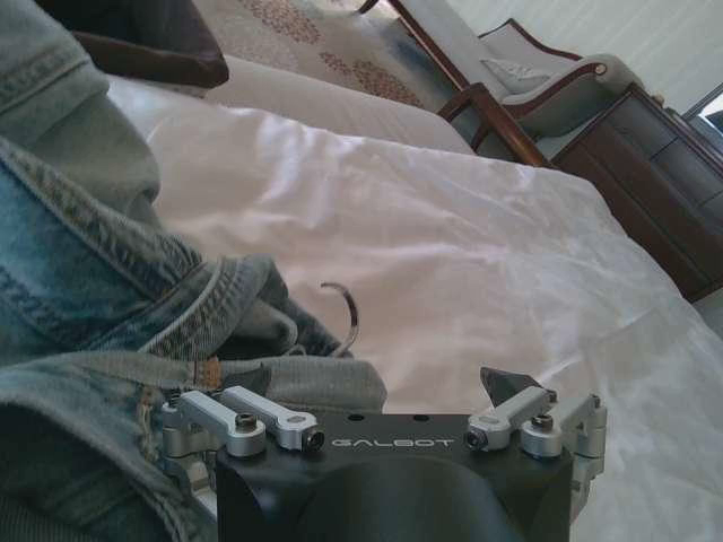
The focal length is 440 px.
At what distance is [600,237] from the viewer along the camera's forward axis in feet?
3.53

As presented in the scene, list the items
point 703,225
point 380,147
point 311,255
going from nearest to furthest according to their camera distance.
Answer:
point 311,255, point 380,147, point 703,225

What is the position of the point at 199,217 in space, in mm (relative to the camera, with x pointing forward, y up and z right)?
(405, 52, -143)

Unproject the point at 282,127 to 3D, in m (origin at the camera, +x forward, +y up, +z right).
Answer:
(0.563, 0.188, -0.093)

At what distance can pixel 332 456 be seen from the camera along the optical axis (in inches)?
4.45

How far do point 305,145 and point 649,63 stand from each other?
10.559 ft

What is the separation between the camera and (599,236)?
1.07 metres

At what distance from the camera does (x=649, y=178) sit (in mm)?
2475

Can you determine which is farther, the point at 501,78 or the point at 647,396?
the point at 501,78

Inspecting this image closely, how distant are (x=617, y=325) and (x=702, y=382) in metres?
0.28

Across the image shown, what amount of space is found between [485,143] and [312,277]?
9.397 feet

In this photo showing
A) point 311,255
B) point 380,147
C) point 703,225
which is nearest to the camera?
point 311,255

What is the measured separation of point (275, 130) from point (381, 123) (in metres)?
0.74

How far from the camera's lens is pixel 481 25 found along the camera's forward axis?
359.1cm

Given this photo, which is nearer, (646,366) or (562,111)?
(646,366)

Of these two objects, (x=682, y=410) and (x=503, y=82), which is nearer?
(x=682, y=410)

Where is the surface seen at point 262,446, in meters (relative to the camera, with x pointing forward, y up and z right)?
(0.116, -0.045, -0.025)

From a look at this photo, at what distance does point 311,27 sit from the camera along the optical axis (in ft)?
8.76

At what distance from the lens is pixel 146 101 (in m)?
0.43

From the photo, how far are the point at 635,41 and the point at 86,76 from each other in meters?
3.59

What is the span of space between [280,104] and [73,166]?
0.84 metres

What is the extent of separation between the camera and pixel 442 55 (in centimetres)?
300.1

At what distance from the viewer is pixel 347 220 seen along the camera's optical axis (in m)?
0.52
